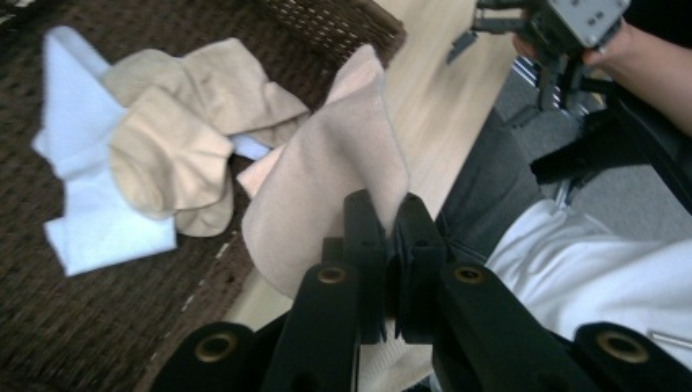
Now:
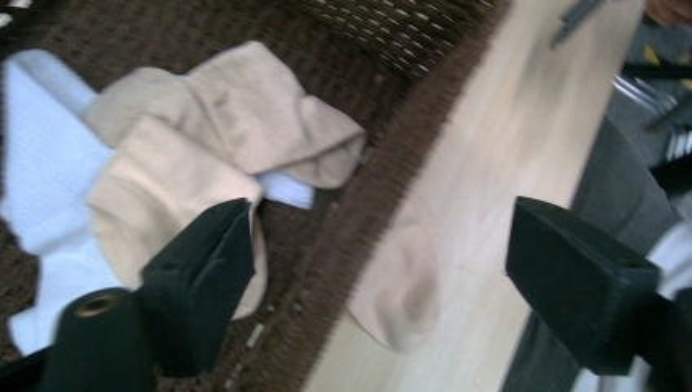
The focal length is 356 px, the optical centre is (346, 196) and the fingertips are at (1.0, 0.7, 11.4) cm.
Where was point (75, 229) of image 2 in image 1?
[94, 163]
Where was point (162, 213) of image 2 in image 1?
[162, 156]
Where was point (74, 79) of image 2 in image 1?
[92, 51]
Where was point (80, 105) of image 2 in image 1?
[99, 72]
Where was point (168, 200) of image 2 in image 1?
[167, 147]
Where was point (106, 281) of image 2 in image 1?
[116, 203]
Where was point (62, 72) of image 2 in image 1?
[84, 45]
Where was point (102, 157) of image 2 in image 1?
[117, 113]
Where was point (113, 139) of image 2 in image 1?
[126, 100]
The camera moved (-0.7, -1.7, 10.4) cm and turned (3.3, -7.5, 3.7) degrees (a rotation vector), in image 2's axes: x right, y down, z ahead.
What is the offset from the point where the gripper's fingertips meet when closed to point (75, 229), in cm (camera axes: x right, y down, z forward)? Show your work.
Match in image 1: (94, 163)
Lens distortion: small
With the camera's turn undone = (94, 163) rotated by (-3.3, 7.5, -3.7) degrees = (158, 199)
Disparity in x = 158 - 75 = 83 px
Pixels from centre = 158 - 346 = -188 px
Depth = (focal length · move right - pixels from centre · move ahead) / disparity = (356 · (-0.7) - (-188) · 10.4) / 83 = (-249.2 - (-1955.2)) / 83 = 1706 / 83 = 20.6 cm
Right of the camera ≈ -15.9 cm
Down from the camera ≈ 1.9 cm
From the fingertips = (right, down, depth) - fingertips = (-15.9, 1.9, 20.6) - (1.0, 0.7, 11.4) = (-16.9, 1.2, 9.2) cm
Would closing now pinch that exact spot? no
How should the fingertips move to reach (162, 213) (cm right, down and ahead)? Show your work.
Match in image 1: (162, 156)
Lens distortion: small
With the camera's turn undone = (162, 156) rotated by (-3.3, 7.5, -3.7) degrees = (217, 188)
Disparity in x = 217 - 162 = 55 px
Pixels from centre = 217 - 346 = -129 px
Depth = (focal length · move right - pixels from centre · move ahead) / disparity = (356 · (-0.7) - (-129) · 10.4) / 55 = (-249.2 - (-1341.6)) / 55 = 1092.4 / 55 = 19.9 cm
Right of the camera = (x - centre x) · depth / focal length = (162 - 346) · 19.9 / 356 = -10.3 cm
Down from the camera = (y - centre y) · depth / focal length = (213 - 196) · 19.9 / 356 = 1.0 cm
From the fingertips = (right, down, depth) - fingertips = (-10.3, 1.0, 19.9) - (1.0, 0.7, 11.4) = (-11.3, 0.3, 8.5) cm
Would closing now pinch that exact spot? no
